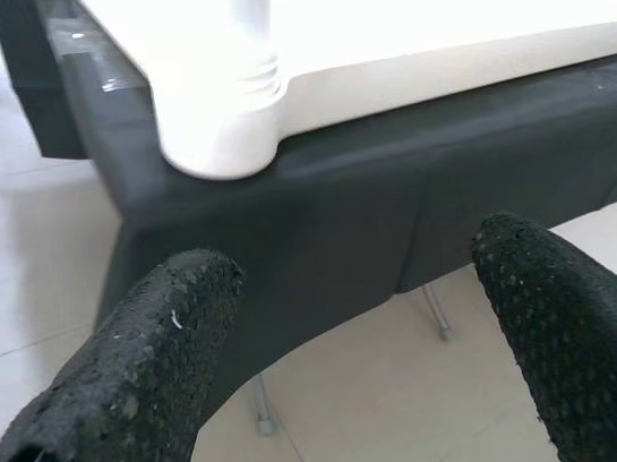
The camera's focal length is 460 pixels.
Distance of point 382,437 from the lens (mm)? Looks like 825 mm.
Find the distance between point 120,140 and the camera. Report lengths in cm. It's 22.9 cm away.
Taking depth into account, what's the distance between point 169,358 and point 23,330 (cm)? ~95.5 cm
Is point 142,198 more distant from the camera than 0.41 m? no
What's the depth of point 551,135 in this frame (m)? Maybe 0.309 m.
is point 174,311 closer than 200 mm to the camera yes
